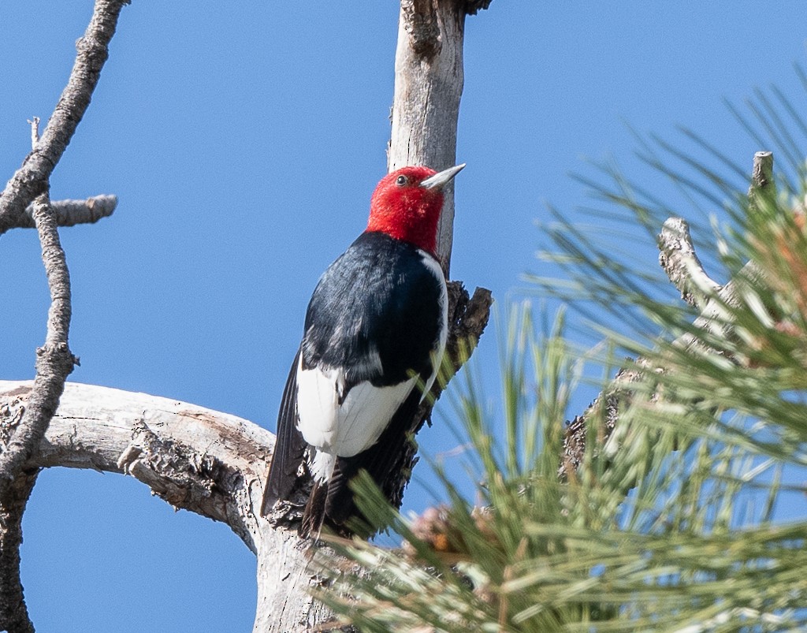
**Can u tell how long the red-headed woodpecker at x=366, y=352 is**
8.1 inches.

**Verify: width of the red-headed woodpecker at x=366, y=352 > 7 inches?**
No.

